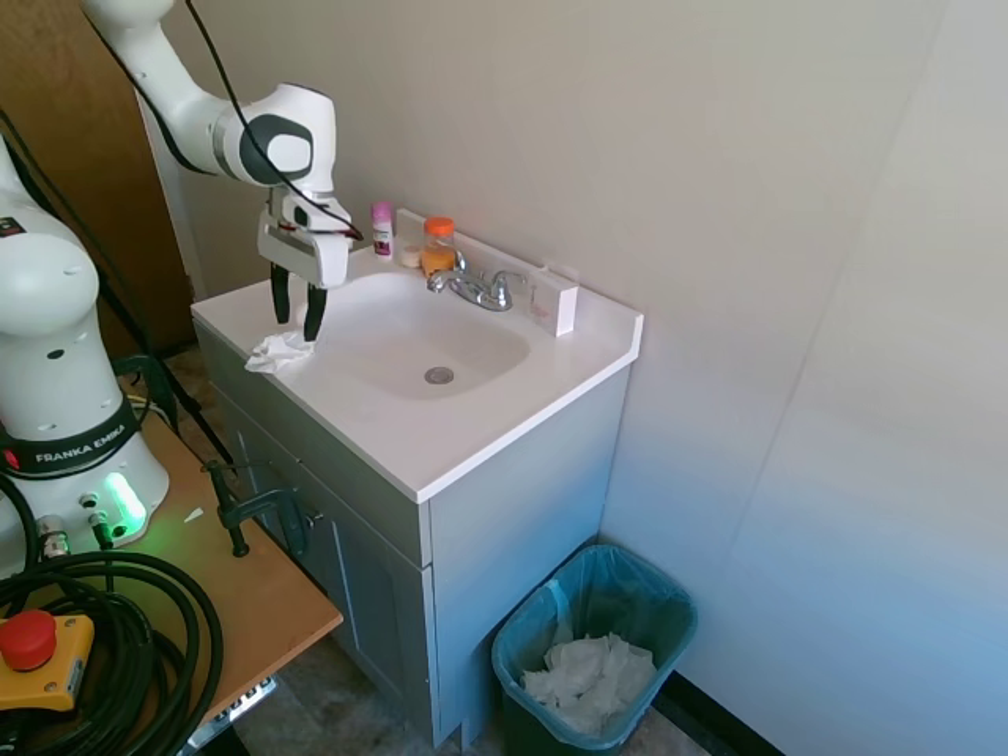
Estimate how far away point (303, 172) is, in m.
0.81
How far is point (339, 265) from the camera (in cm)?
86.7
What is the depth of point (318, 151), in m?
0.84
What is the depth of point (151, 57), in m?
0.71
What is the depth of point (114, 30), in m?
0.64
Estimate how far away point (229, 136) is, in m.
0.75
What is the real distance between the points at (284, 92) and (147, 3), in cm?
21.4
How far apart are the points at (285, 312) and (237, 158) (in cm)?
28.7
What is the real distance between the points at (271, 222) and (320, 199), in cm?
11.3
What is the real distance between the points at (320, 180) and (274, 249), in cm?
14.3
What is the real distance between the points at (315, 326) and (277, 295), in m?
0.10
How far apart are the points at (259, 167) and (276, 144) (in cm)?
3.6
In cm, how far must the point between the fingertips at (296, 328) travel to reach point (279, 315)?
4.2
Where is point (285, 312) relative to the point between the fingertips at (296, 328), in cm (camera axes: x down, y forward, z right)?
-2.7, 2.1, -2.5
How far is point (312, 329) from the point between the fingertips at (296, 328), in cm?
5.1
